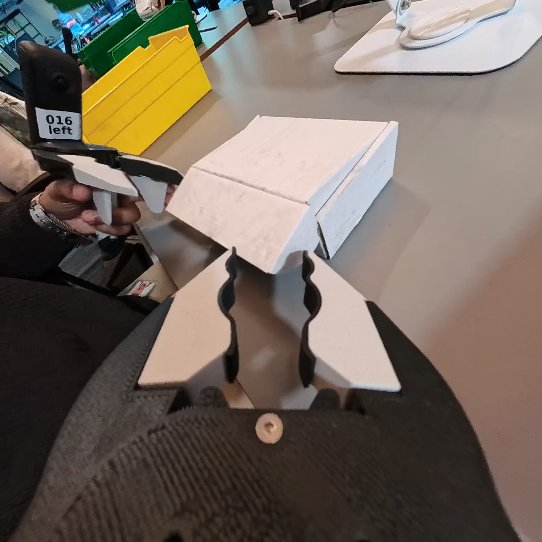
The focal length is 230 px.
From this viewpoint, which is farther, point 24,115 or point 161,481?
point 24,115

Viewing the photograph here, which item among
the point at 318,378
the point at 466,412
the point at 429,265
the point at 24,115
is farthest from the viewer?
the point at 24,115

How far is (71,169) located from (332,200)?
0.749 ft

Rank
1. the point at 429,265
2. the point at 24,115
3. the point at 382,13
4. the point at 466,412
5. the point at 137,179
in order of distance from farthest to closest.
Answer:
the point at 24,115 > the point at 382,13 > the point at 137,179 > the point at 429,265 > the point at 466,412

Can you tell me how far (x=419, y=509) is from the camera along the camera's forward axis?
0.04 meters

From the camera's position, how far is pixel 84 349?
0.755 ft

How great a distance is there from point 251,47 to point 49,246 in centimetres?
62.3

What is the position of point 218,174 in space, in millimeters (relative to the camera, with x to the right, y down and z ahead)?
(-47, -85, 200)

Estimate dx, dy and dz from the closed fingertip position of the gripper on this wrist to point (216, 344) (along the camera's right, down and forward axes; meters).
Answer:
(-0.017, 0.038, -0.080)

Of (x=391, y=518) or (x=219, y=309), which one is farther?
(x=219, y=309)

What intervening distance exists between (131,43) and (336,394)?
100.0 cm

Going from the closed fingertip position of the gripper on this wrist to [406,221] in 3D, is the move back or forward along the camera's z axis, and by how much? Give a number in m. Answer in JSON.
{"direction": "forward", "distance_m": 0.037}

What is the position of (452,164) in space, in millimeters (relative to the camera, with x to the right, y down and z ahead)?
(158, -93, 199)

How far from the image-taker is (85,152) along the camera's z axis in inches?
9.68

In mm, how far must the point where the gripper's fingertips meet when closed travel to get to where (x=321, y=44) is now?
488

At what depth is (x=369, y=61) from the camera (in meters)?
0.32

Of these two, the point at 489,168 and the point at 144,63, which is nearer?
the point at 489,168

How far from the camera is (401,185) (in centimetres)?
20.8

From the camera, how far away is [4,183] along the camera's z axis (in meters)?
0.77

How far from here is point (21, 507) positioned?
5.72 inches

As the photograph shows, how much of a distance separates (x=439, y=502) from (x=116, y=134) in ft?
1.96

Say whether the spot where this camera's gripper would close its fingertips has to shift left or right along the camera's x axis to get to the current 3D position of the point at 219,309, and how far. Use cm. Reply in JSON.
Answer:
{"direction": "left", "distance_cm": 2.0}

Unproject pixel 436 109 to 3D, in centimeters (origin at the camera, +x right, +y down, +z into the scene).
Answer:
(17.1, -16.7, 23.5)

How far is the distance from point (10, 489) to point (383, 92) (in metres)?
0.49

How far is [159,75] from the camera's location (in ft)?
1.43

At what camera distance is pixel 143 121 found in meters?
0.46

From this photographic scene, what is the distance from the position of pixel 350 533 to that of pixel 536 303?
0.17 meters
